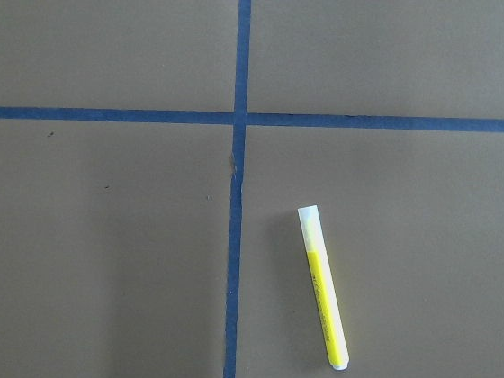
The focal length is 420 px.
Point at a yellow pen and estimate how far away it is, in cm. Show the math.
Location: (333, 332)
Opposite edges: (307, 207), (341, 369)
Size in the image = √((341 - 307)² + (369 - 207)²) = 166 px
Real size ≈ 13.4 cm
Distance from the camera = focal length × real size / size in the image = 420 × 13.4 / 166 = 33.9 cm
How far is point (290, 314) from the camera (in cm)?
34.5
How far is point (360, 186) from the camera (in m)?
0.338
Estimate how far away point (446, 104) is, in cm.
33.2
